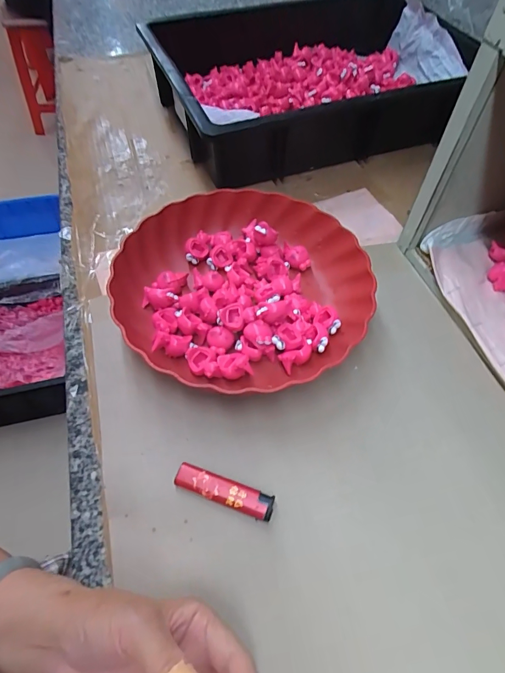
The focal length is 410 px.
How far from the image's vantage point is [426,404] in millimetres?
379

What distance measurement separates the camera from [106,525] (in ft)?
1.029

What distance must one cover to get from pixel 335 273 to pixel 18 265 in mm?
1122

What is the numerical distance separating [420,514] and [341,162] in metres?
0.463

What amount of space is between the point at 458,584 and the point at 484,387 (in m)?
0.169

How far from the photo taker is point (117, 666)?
23.4cm

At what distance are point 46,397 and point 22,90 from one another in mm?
1663

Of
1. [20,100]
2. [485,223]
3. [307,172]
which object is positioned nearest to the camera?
[485,223]

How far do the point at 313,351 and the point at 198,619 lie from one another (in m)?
0.226

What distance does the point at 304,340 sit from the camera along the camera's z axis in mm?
374

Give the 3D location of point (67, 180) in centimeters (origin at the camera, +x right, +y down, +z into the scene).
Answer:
(-25.1, -21.1, 55.8)

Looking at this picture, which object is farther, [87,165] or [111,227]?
[87,165]

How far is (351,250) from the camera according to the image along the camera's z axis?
42.4 centimetres

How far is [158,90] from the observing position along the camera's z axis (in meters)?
0.608

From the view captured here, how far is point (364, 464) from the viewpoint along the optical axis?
0.349 metres

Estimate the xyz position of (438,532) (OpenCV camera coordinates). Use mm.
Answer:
(144, 152, 319)

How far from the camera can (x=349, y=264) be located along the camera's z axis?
0.427 m

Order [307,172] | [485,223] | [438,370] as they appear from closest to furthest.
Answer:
[438,370]
[485,223]
[307,172]

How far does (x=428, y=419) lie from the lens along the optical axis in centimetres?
37.2

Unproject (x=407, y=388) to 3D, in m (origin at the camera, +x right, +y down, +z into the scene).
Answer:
(0.146, 0.049, 0.386)

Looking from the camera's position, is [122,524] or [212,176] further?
[212,176]

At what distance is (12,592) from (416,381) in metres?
0.358

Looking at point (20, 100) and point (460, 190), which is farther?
point (20, 100)
